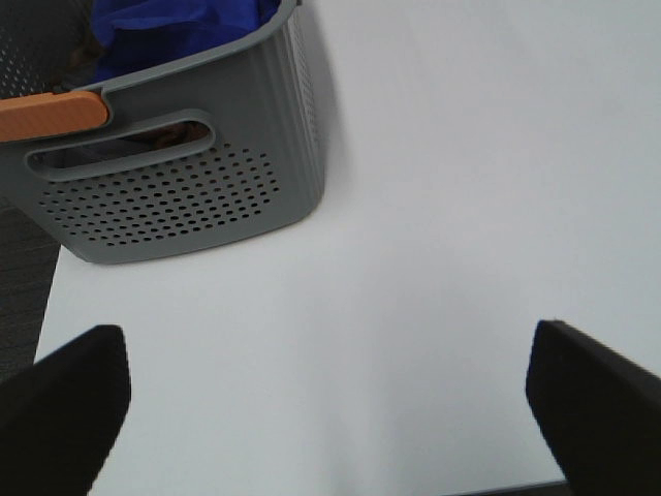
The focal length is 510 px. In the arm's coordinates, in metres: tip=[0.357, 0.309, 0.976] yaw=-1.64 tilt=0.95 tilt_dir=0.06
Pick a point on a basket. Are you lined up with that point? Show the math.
Basket: at (175, 196)
Going straight down, the gripper lands at: (384, 485)
Gap right in the image ≈ -0.139 m
Gap up in the image ≈ 0.182 m
Image right, in the arm's axes = (cos(yaw), sin(yaw)) = (cos(-1.64), sin(-1.64)) = (-0.069, -0.998)
Image up, in the arm's axes = (-sin(yaw), cos(yaw)) = (0.998, -0.069)
Move = gap right × image right + gap up × image up = -0.139 × (-0.069, -0.998) + 0.182 × (0.998, -0.069) = (0.191, 0.126) m
Target = tip + move = (0.357, 0.309) + (0.191, 0.126) = (0.548, 0.435) m
Length of the move = √(0.191² + 0.126²) = 0.229 m
Lined up (within 0.02 m)? 0.229 ≥ 0.02, so no
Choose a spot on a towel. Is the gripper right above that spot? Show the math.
Towel: at (185, 26)
Going straight down, the gripper lands at: (384, 485)
Gap right in the image ≈ -0.161 m
Gap up in the image ≈ 0.381 m
Image right, in the arm's axes = (cos(yaw), sin(yaw)) = (cos(-1.64), sin(-1.64)) = (-0.069, -0.998)
Image up, in the arm's axes = (-sin(yaw), cos(yaw)) = (0.998, -0.069)
Move = gap right × image right + gap up × image up = -0.161 × (-0.069, -0.998) + 0.381 × (0.998, -0.069) = (0.391, 0.134) m
Target = tip + move = (0.357, 0.309) + (0.391, 0.134) = (0.748, 0.443) m
Length of the move = √(0.391² + 0.134²) = 0.413 m
Lined up (within 0.02 m)? 0.413 ≥ 0.02, so no
